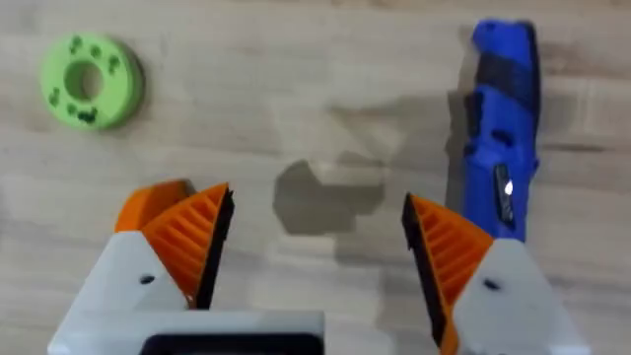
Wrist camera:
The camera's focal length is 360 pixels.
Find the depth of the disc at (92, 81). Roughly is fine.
approx. 334 mm
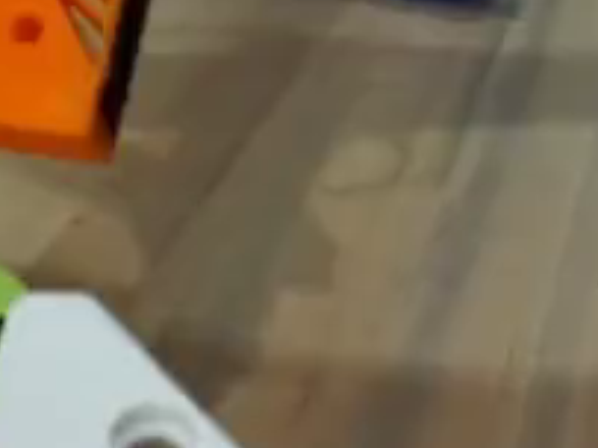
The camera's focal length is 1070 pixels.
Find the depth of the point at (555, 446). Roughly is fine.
approx. 368 mm
